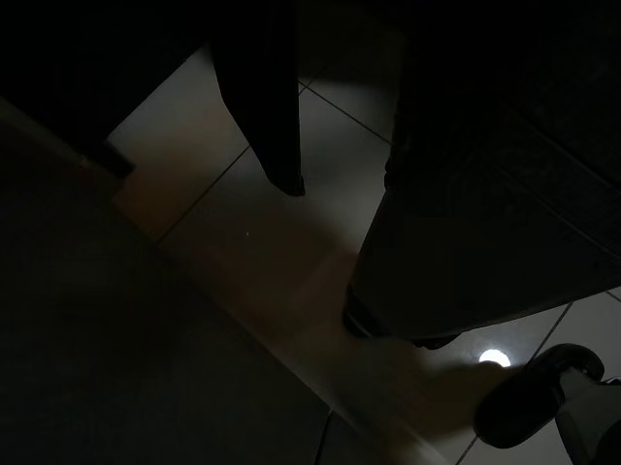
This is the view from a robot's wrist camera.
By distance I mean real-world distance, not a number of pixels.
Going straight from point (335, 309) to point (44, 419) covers 455 mm.
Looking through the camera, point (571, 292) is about 127 mm away.
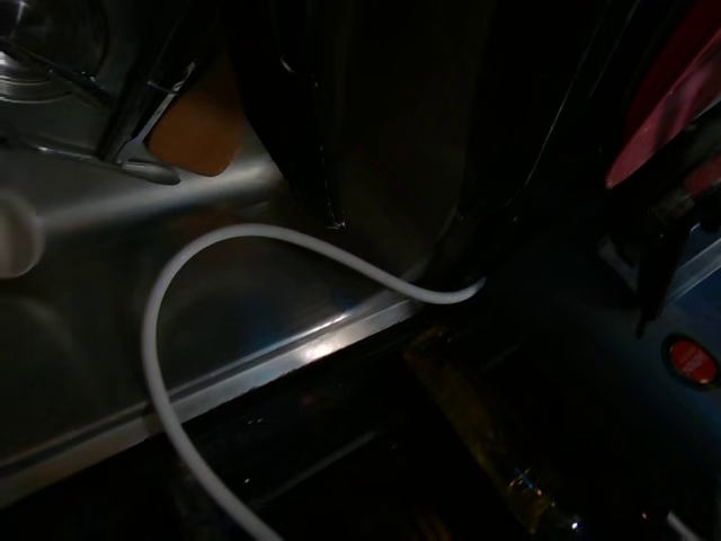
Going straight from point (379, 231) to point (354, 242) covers 27 mm.
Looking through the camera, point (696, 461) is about 335 mm away.
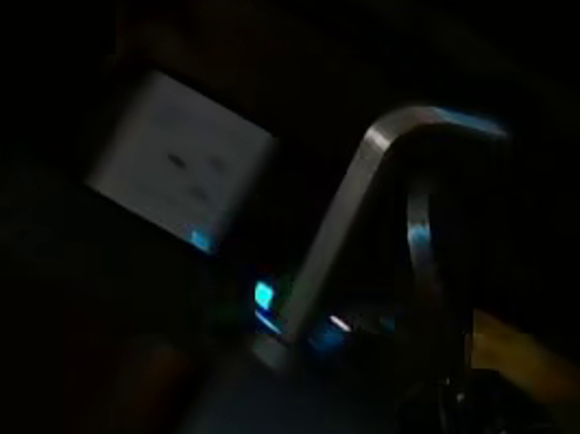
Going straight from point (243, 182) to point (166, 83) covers 80 mm.
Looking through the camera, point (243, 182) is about 552 mm away.
